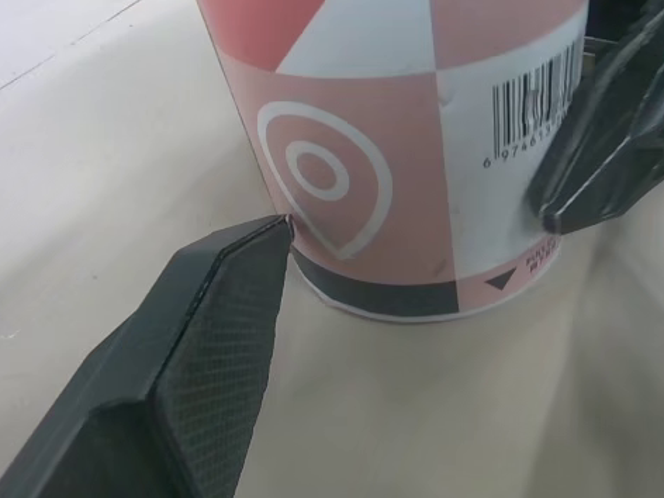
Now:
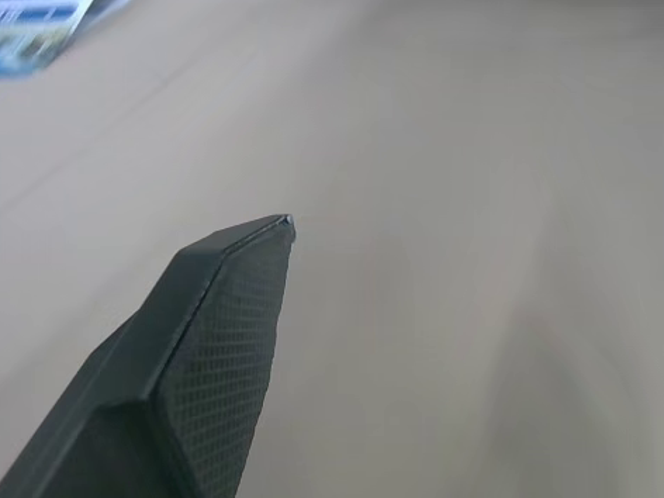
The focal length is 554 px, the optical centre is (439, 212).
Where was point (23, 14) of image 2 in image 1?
out of view
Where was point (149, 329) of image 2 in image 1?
on the gripper
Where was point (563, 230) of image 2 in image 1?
hidden
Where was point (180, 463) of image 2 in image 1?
on the gripper
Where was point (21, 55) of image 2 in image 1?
out of view
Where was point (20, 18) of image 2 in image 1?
out of view
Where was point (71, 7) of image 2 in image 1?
out of view
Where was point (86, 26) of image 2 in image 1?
out of view
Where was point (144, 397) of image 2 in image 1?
on the gripper
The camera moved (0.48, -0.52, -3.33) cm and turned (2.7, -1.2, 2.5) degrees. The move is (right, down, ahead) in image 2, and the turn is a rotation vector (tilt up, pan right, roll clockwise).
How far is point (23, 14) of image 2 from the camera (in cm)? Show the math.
Match in image 1: out of view, so can't triangulate
Depth by eye ≈ 32.4 cm
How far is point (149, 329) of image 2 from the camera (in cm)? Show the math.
Match in image 1: it moves with the camera, so can't triangulate
Depth by eye ≈ 6.2 cm
